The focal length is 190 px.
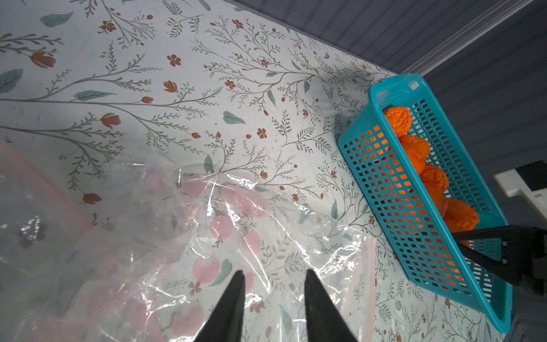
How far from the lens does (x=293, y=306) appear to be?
22.6 cm

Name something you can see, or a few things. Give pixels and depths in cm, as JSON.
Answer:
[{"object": "teal basket", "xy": [385, 189], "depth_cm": 30.7}]

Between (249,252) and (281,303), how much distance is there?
0.066m

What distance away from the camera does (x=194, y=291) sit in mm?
183

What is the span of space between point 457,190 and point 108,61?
2.053 ft

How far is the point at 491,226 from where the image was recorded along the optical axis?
37.4 centimetres

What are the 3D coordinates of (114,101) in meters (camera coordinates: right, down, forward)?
(-0.165, -0.068, 0.200)

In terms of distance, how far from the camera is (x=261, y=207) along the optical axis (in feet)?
0.804

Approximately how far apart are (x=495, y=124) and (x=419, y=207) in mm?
518

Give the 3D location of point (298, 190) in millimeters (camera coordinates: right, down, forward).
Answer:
(38, 27, 284)

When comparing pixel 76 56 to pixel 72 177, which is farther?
pixel 76 56

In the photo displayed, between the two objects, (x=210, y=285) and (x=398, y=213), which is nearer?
(x=210, y=285)

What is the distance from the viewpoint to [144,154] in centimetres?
19.8

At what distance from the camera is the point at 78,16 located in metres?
0.208

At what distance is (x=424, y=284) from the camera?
1.023 feet

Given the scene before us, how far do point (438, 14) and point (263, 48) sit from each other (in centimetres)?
51.0

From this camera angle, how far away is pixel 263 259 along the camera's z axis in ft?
0.739

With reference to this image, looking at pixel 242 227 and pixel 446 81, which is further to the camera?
pixel 446 81
